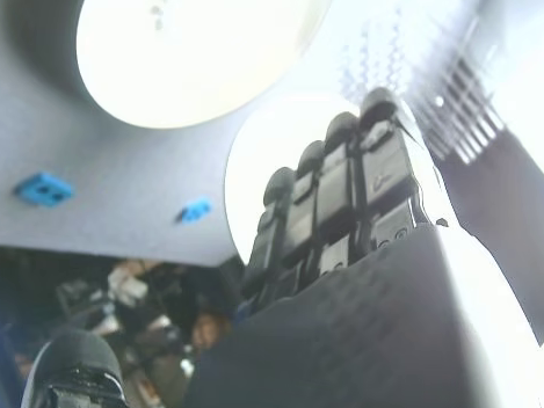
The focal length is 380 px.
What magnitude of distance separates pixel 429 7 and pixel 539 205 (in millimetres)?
385

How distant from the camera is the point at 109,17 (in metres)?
0.240

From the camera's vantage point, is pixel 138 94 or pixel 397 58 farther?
pixel 397 58

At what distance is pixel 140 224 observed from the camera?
20.35 inches

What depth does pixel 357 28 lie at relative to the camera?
394 mm

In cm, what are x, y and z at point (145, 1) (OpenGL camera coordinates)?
(-7.7, 12.4, -24.5)

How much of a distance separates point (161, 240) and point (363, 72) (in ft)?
1.271

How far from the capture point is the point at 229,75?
0.348 metres

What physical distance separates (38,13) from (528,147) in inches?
24.44

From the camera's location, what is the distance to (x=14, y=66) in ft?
0.765

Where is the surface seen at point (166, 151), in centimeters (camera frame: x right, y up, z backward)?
(-10.8, 5.3, -39.8)

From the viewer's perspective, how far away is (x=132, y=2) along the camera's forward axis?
9.48 inches

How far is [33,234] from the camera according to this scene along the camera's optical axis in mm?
396

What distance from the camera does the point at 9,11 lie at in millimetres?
205

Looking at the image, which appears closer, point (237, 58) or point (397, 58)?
point (237, 58)

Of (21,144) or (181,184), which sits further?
(181,184)

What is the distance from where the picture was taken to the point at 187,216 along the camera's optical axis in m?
0.575

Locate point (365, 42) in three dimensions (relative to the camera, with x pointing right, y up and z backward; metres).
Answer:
(0.103, 0.176, -0.427)

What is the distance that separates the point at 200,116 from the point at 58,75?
0.102m

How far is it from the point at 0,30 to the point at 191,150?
22.3cm

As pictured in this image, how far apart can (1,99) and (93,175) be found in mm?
127
